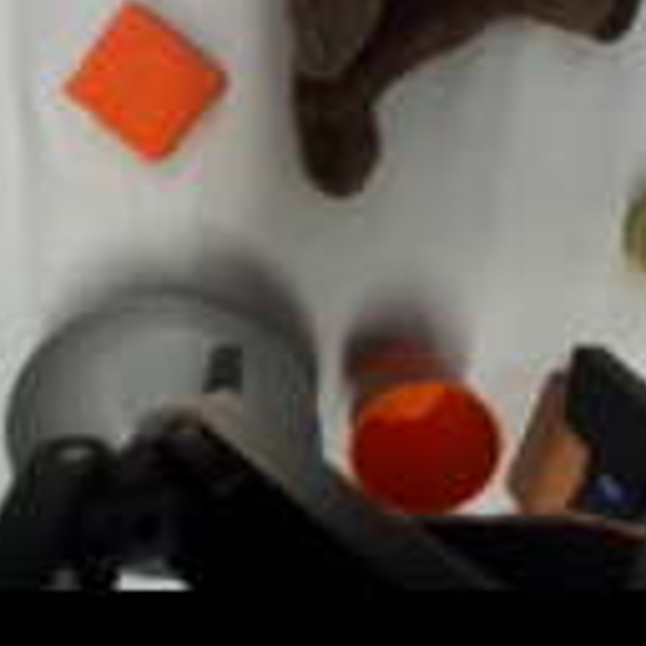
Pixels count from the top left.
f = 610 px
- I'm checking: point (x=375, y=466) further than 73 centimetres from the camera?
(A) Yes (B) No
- B
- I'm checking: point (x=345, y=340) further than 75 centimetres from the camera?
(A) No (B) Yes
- A
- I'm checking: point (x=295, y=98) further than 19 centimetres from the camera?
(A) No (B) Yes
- B
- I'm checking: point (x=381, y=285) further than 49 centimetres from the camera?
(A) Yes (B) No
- B
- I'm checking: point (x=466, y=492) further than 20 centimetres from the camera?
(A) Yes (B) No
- A
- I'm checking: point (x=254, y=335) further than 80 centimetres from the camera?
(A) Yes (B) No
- B
